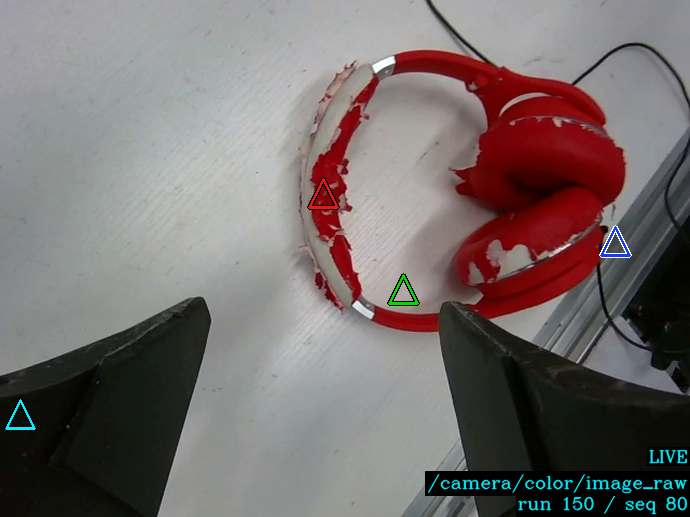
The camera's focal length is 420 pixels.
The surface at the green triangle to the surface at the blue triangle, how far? In the real scene, the surface at the green triangle and the surface at the blue triangle are separated by 18.9 cm, point to point.
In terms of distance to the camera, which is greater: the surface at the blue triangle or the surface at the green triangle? Checking the surface at the blue triangle against the surface at the green triangle, the farther from the camera turns out to be the surface at the blue triangle.
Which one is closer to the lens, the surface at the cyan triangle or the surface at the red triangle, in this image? Of the surface at the cyan triangle and the surface at the red triangle, nearest the camera position is the surface at the cyan triangle.
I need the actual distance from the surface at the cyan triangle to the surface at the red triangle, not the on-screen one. The 3D distance between the surface at the cyan triangle and the surface at the red triangle comes to 18.1 cm.
